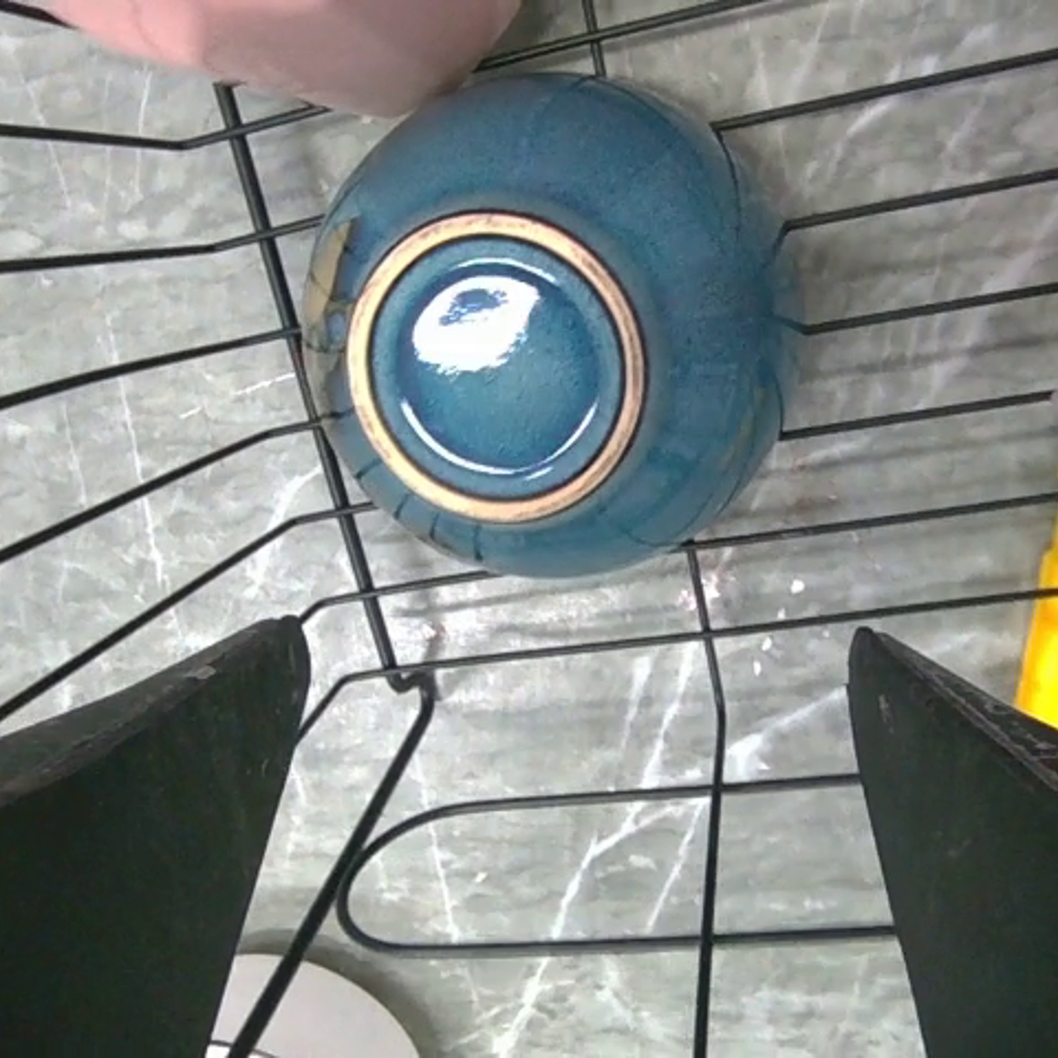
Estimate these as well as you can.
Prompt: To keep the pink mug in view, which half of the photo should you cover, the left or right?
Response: Right

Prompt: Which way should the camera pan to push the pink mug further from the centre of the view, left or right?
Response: Right

